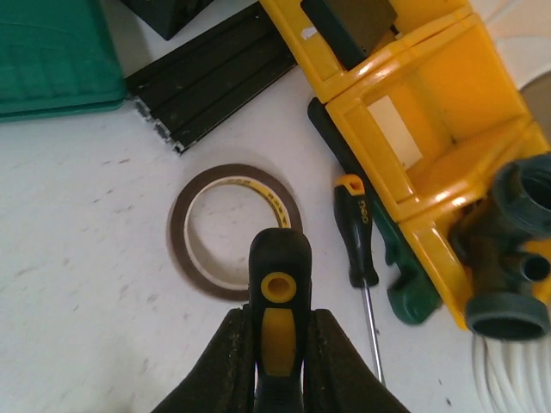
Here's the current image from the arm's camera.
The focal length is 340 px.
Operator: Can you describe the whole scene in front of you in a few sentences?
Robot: A pale, scuffed surface holds a roll of brown tape, a screwdriver with a black and orange handle, and a long black ribbed piece. Yellow open bins stand at the upper right with a dark pipe-like fitting beside them, and part of a green object shows at the upper left. At the bottom, the dark gripper is around a black and yellow handle.
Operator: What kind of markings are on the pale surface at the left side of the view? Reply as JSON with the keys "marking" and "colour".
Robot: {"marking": "scattered scuffs or smudges", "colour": "grey"}
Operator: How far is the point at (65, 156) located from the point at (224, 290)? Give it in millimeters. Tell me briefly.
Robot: Close to 136 millimeters.
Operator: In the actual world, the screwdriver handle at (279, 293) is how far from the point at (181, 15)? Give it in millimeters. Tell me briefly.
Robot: Looks like 247 millimeters.
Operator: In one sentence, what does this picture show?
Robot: It shows a gripper at a black and yellow handle above a pale work surface scattered with tools, tape and yellow bins.
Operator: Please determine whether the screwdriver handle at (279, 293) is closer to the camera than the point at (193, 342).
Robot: Yes.
